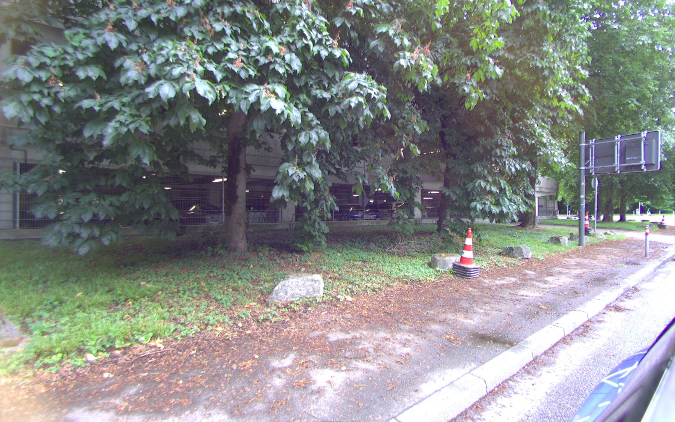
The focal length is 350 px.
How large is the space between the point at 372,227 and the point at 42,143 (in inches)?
472

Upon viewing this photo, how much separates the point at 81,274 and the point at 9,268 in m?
1.08

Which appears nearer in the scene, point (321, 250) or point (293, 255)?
point (293, 255)

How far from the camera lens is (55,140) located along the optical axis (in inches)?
162

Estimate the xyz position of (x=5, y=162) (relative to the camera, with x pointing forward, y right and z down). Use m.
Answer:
(8.22, -7.72, -1.01)

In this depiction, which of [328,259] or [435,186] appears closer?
[328,259]

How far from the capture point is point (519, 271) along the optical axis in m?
7.63

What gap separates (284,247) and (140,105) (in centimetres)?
510

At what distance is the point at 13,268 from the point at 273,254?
13.4 ft

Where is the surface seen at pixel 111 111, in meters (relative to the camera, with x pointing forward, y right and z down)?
(3.44, -2.18, -0.91)

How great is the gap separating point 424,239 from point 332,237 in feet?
9.48

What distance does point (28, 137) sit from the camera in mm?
3981

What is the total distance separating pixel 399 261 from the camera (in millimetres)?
7742

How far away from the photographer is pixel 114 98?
3448 mm

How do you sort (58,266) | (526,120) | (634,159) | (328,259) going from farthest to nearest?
(634,159) → (526,120) → (328,259) → (58,266)

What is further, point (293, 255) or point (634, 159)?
point (634, 159)

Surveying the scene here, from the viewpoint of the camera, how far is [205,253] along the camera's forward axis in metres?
6.62

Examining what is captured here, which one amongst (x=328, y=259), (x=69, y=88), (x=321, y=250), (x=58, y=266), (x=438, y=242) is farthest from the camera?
(x=438, y=242)

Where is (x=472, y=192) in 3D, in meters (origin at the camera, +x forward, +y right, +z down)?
(8.46, 3.39, -0.34)

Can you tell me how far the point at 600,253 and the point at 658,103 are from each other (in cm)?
1037

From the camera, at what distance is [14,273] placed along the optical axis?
4.73 meters

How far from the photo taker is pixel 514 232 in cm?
1546

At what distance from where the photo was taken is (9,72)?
10.3ft
